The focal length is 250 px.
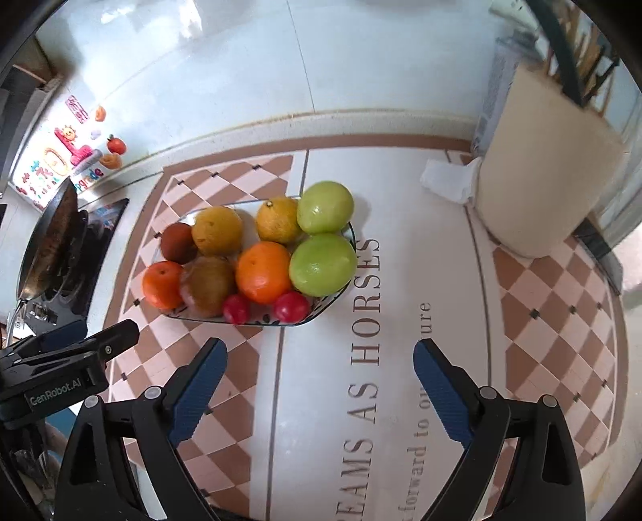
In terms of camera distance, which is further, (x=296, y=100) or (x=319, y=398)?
(x=296, y=100)

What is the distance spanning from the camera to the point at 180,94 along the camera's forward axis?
0.285m

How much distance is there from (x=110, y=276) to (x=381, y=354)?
0.471m

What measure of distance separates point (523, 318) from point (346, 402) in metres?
0.222

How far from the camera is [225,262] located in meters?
0.242

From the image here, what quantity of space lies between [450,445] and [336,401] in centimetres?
13.1

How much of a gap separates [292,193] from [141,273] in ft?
0.900

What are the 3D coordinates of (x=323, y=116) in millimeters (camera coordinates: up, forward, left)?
(247, 338, -6)

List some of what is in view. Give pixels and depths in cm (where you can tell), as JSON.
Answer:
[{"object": "dark pan", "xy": [48, 237]}, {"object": "red-green apple", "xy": [209, 285], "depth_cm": 22.4}, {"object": "beige cylindrical container", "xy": [541, 180]}, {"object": "patterned oblong plate", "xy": [335, 299]}, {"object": "dark brown fruit", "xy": [177, 242], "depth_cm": 26.7}]

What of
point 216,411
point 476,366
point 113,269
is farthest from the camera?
point 113,269

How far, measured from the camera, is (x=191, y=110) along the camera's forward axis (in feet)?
1.054

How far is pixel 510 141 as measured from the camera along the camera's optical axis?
6.61 inches

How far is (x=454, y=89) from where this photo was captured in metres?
0.258

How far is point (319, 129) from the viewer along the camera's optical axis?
361 mm

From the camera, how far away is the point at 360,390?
0.219 meters

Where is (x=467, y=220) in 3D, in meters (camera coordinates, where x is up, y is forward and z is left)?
(0.066, 0.272, -0.189)

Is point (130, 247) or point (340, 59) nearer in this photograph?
point (340, 59)

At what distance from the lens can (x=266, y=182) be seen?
35.1 cm
